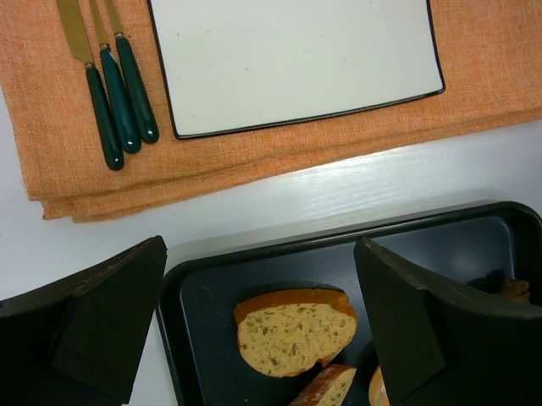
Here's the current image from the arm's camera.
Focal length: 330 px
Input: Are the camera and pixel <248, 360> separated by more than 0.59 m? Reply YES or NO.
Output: NO
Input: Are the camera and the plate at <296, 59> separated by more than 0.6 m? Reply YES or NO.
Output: NO
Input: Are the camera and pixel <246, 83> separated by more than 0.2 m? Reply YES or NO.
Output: YES
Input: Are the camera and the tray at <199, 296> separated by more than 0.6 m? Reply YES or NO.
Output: NO
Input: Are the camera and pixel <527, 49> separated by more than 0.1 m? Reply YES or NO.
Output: YES
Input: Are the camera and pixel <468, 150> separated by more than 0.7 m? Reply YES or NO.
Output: NO
